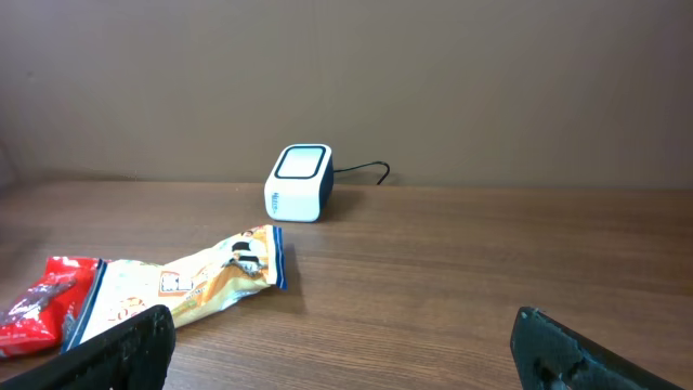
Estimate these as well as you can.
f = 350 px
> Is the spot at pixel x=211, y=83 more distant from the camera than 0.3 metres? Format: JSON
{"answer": true}
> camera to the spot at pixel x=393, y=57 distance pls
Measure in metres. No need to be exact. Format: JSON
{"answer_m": 0.55}
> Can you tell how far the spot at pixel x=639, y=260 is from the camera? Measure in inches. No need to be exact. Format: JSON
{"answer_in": 15}
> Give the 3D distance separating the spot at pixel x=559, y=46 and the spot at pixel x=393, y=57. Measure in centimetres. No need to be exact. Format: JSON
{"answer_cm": 23}
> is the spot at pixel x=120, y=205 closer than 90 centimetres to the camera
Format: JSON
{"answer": true}
